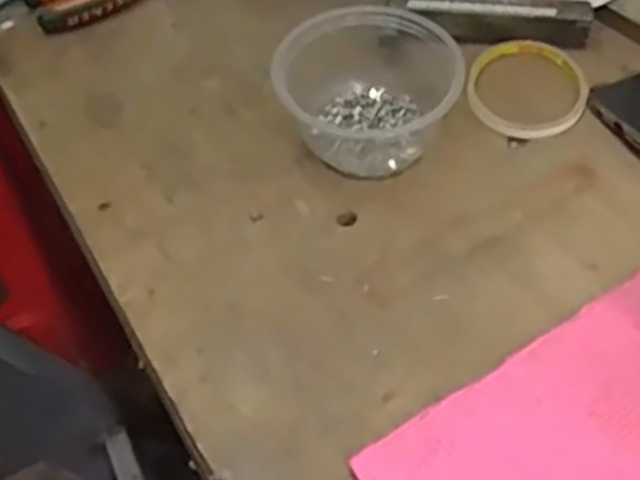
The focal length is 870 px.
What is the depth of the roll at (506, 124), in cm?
60.6
